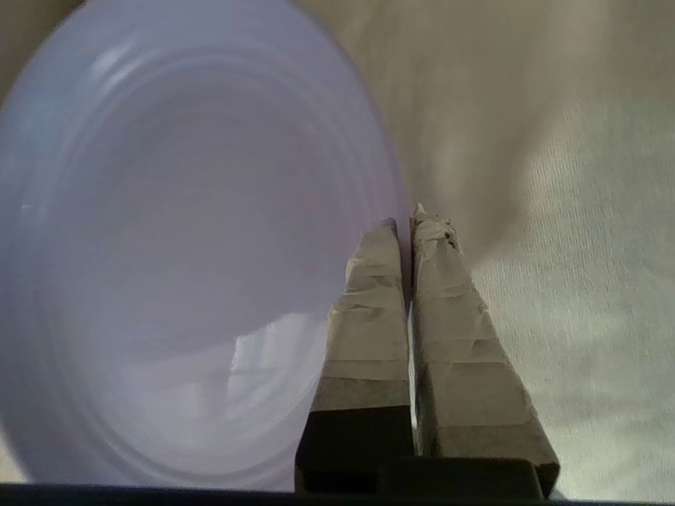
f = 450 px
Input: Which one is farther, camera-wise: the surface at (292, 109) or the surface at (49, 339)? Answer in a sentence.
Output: Between the surface at (292, 109) and the surface at (49, 339), the greater distance from the camera belongs to the surface at (49, 339).
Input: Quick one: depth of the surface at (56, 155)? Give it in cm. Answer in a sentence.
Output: Along the camera's viewing axis, the surface at (56, 155) is 20.8 centimetres out.
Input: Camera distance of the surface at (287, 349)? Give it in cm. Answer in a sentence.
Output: The camera is separated from the surface at (287, 349) by 17.5 centimetres.
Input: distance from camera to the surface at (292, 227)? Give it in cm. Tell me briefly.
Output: The scene depth at the surface at (292, 227) is 17.2 centimetres.
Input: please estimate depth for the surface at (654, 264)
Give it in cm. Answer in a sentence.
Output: In camera coordinates, the surface at (654, 264) has a depth of 11.1 centimetres.
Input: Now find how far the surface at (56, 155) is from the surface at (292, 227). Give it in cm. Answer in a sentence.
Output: From the surface at (292, 227) to the surface at (56, 155) it is 11.7 centimetres.
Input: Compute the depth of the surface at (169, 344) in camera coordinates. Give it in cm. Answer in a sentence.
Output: Measured from the camera, the surface at (169, 344) is 20.1 centimetres away.
